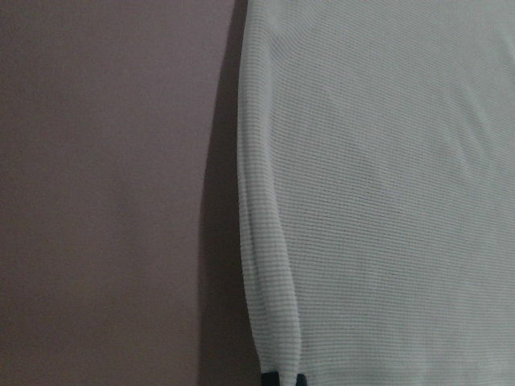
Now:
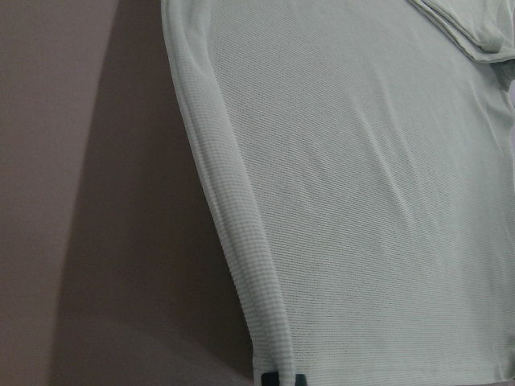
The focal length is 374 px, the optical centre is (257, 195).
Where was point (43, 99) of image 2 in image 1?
[171, 39]
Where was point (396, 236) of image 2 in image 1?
out of view
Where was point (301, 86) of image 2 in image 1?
[448, 24]
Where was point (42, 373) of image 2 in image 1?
[187, 373]
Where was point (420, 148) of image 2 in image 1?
out of view
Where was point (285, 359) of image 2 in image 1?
moved
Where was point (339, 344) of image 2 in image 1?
[507, 343]
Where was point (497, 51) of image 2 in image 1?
out of view
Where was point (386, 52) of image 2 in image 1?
out of view
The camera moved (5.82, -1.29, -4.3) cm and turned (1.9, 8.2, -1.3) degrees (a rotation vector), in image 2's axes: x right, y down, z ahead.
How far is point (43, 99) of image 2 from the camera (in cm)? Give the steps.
Same point in image 1: (171, 39)
Lens distortion: small
Corrected for the turn = (171, 39) rotated by (-1.9, -8.2, 1.3) degrees = (118, 44)
Parallax in x = 118 - 43 = 75 px
Pixels from centre = 118 - 257 = -139 px
Depth = (focal length * move right - pixels from centre * move ahead) / parallax = (374 * 5.82 - (-139) * (-4.3)) / 75 = (2176.68 - 597.7) / 75 = 1578.98 / 75 = 21.1 cm
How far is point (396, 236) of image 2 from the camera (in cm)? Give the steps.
Same point in image 1: out of view, so can't triangulate
Depth: about 35.9 cm
